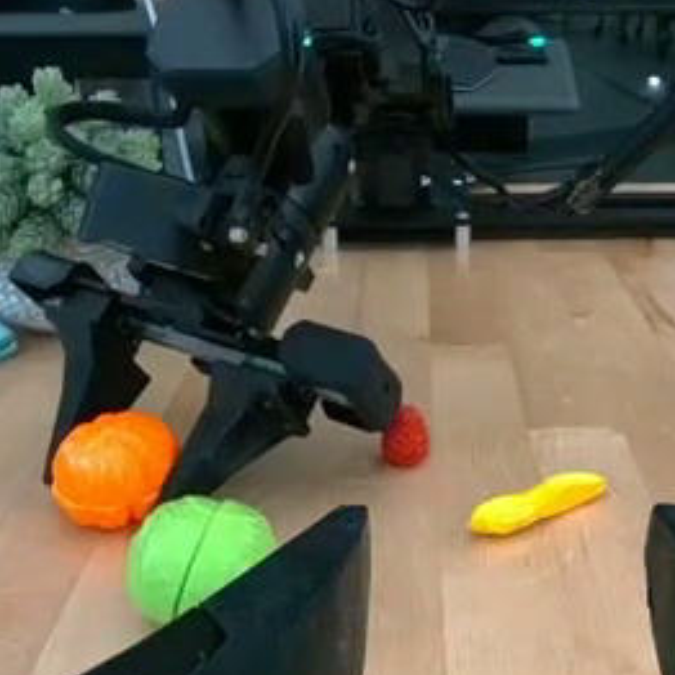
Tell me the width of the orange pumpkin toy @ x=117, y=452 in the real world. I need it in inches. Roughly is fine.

2

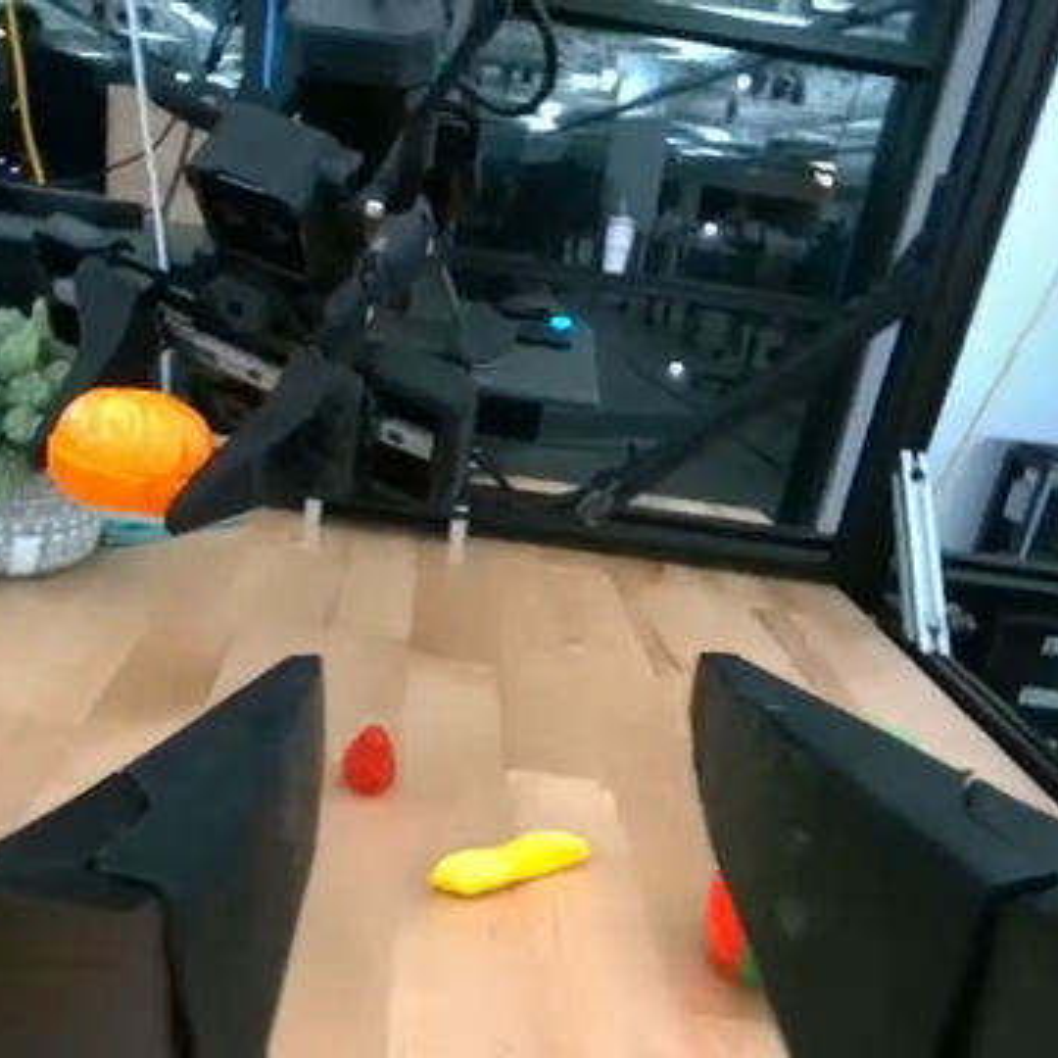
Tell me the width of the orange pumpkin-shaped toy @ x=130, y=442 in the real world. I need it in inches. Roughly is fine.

2

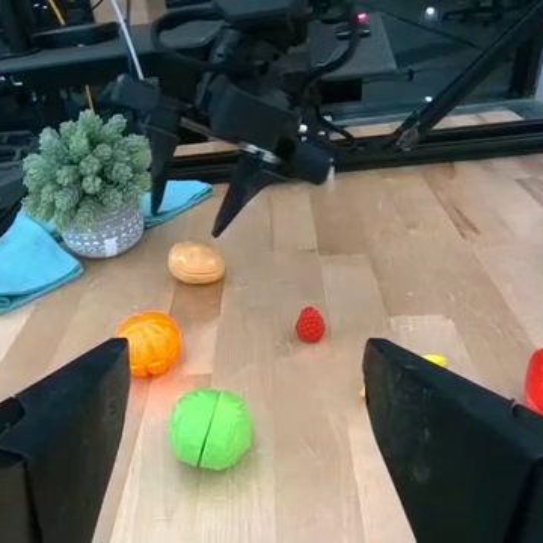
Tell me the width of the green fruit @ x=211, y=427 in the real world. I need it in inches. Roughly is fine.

2

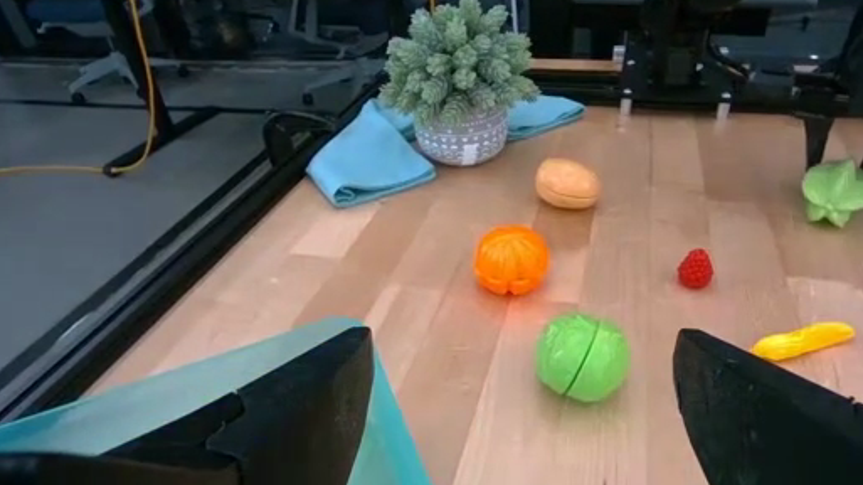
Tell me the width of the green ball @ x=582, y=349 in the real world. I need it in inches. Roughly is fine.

2

